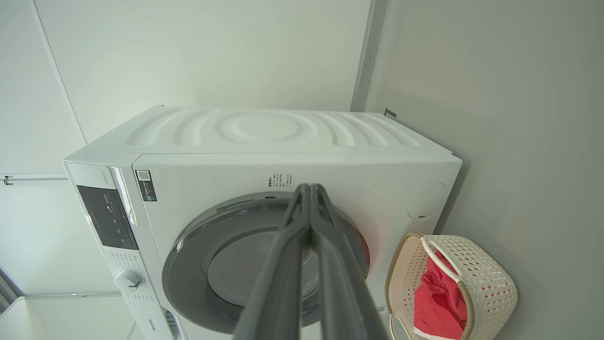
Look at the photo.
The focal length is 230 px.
Prompt: what is distance of point (152, 175) to the camera
Report lengths in centimeters. Use a full sentence.
Response: The distance from the camera to point (152, 175) is 39.7 centimetres.

Prompt: Say how far point (152, 175) is from point (343, 149). Report lengths in centimeters. Use a full sentence.
Response: A string stretched from point (152, 175) to point (343, 149) would measure 36.4 centimetres.

Prompt: What's the camera depth reading for point (81, 190) in centimeters? Use a full sentence.
Response: The image puts point (81, 190) at a depth of 40.2 centimetres.

Prompt: What depth does the camera see point (343, 149) at in centimeters? Use a full sentence.
Response: From the lens, point (343, 149) is about 49.3 centimetres away.

Prompt: which of point (212, 81) and point (463, 270) does the camera see from farther away
Use a full sentence.
Response: Comparing point (212, 81) with point (463, 270), the object at greater depth is point (212, 81).

